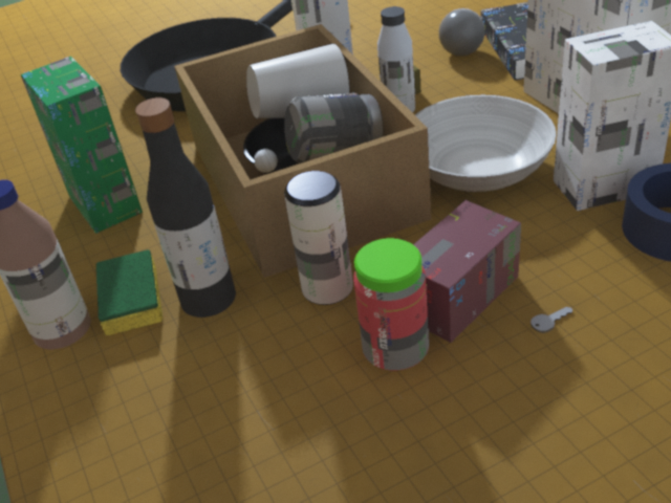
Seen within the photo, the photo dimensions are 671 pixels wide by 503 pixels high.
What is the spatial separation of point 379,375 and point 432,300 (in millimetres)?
85

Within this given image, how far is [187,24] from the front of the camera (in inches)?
50.29

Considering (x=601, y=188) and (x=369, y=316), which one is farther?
(x=601, y=188)

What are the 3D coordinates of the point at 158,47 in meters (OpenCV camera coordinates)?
(-0.281, -0.325, 1.261)

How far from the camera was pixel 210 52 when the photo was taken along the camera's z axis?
1277 mm

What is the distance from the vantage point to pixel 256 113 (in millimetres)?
955

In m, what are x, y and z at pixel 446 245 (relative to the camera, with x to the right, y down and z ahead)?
(0.104, -0.005, 0.753)

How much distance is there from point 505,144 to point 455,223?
246 mm

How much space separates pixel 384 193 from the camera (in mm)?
850

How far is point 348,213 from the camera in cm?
84.7

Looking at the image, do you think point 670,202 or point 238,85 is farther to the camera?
point 238,85

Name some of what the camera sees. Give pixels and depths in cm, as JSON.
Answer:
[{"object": "ball", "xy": [461, 31], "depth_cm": 113.4}, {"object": "box", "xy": [83, 141], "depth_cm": 87.7}, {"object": "bottle", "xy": [34, 268], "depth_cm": 73.9}, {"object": "can", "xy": [319, 237], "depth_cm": 74.9}]

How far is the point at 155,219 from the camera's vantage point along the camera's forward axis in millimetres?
744

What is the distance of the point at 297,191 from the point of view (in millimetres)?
738

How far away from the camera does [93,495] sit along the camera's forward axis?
2.186 feet

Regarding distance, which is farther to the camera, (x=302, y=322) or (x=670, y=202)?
(x=670, y=202)

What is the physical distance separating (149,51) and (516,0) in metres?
0.597

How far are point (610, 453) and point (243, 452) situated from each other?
0.992 feet
